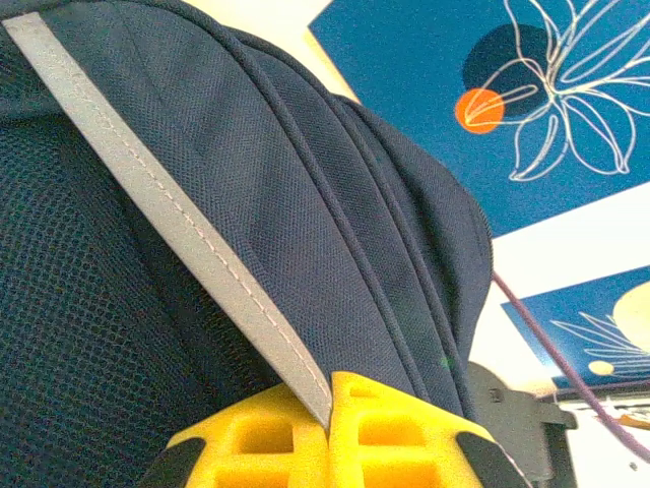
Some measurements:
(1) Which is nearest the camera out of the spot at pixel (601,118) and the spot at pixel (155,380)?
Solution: spot at pixel (155,380)
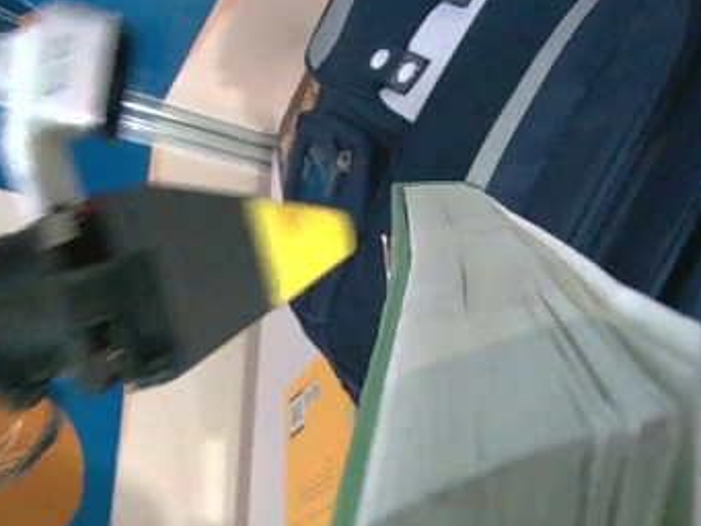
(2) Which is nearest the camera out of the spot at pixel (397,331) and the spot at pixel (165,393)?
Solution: spot at pixel (397,331)
